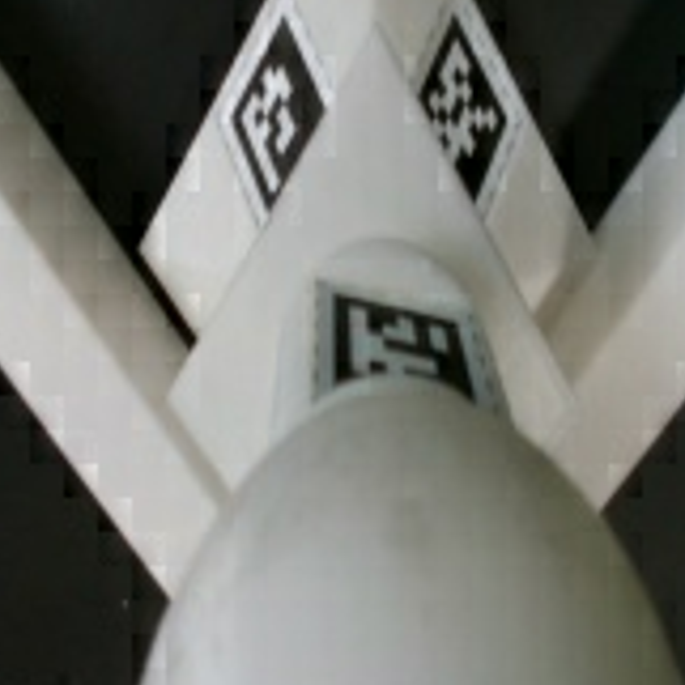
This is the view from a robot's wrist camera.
- Which is farther from the spot the photo was taken from, pixel 448,125 or pixel 516,321?
- Pixel 448,125.
- Depth reading at pixel 129,65?
- About 17.7 cm.
- Checking: how far is pixel 185,274 from my camera right now?
- About 18.1 cm.
- Is pixel 257,40 more distant from the camera than 20 cm? (yes/no)
- No.
- Camera-to-pixel 627,31 range?
- About 17.6 cm.
